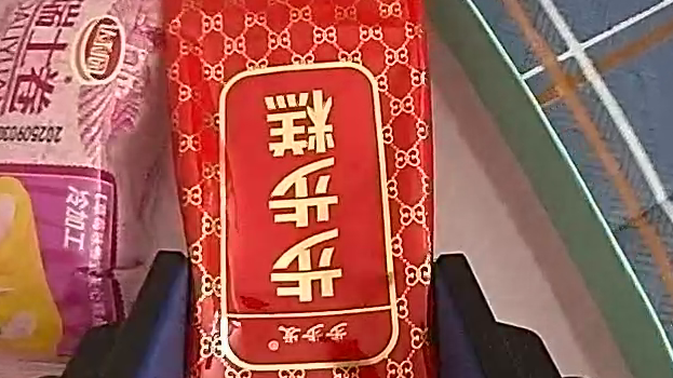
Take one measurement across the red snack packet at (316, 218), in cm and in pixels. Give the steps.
Physical size ~ 4.6 cm
Edges: (183, 218), (431, 219)
Apparent size = sqrt((431 - 183)**2 + (219 - 218)**2) = 248 px
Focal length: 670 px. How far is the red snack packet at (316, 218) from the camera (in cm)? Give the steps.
Depth = focal length * physical size / apparent size = 670 * 4.6 / 248 = 12.4 cm
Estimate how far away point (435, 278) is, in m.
0.112
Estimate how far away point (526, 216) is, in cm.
15.5
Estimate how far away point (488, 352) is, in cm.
8.7
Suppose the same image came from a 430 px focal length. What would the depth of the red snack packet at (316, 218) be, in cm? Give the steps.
Depth = focal length * physical size / apparent size = 430 * 4.6 / 248 = 8.0 cm
